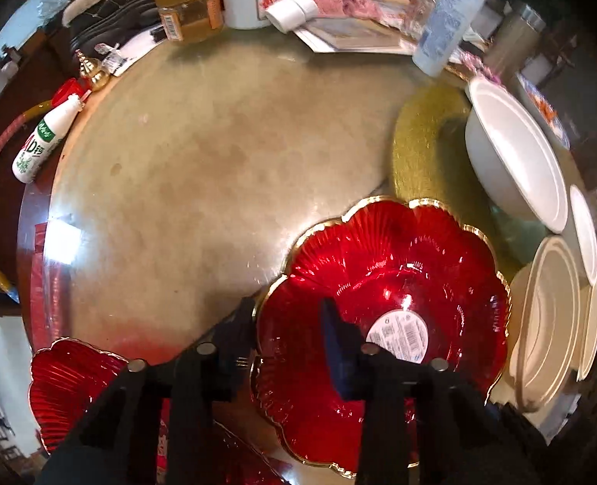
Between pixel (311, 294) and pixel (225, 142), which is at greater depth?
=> It's pixel (225, 142).
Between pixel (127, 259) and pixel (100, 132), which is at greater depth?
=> It's pixel (100, 132).
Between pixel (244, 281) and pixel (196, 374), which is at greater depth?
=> It's pixel (244, 281).
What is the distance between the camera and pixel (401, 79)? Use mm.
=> The camera is 216 mm from pixel (401, 79).
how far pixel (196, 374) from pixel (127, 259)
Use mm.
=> It comes to 145 mm.
